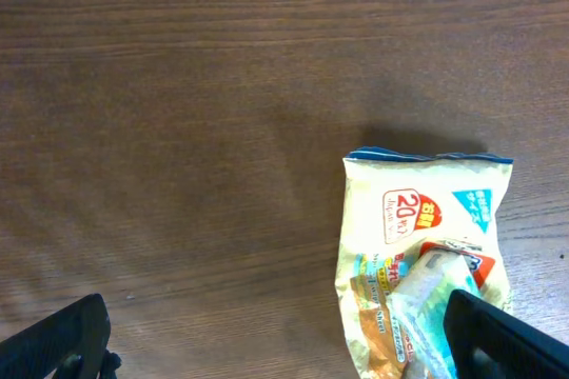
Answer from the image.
1. Along the approach vector, what's the offset from the TCP to the yellow snack bag at [420, 227]?
1: 4.9 centimetres 2: 7.3 centimetres 3: 11.0 centimetres
3
2. which way to nudge the arm for the yellow snack bag at [420, 227], left or right
1: left 2: right
2
